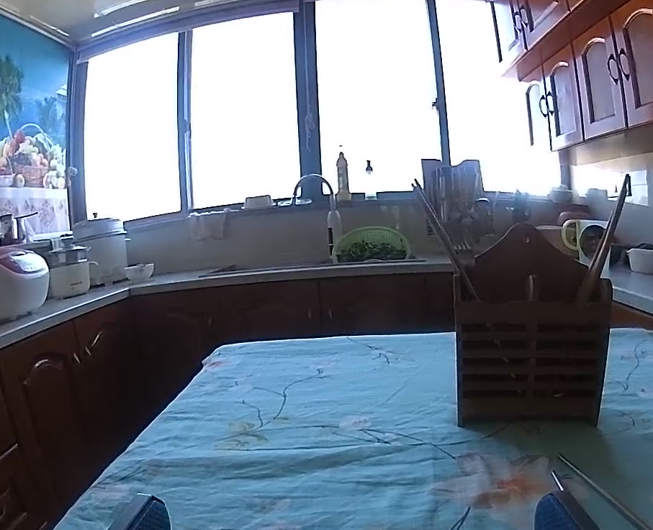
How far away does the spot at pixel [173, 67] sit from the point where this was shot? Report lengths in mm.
~2165 millimeters
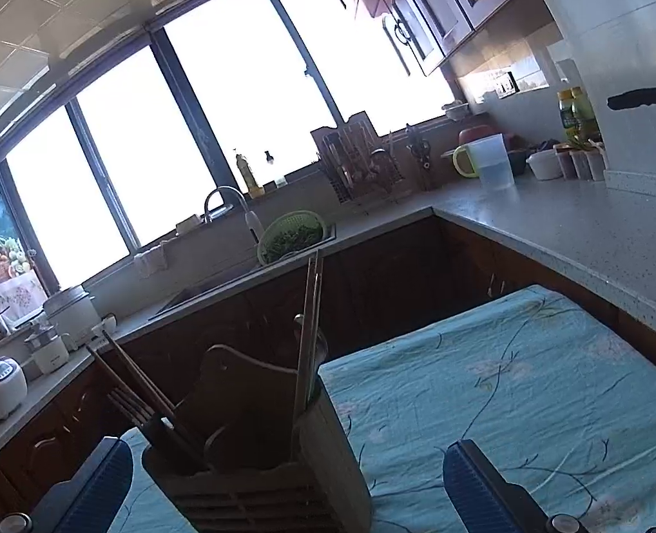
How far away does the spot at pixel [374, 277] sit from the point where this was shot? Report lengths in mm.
~1342 millimeters
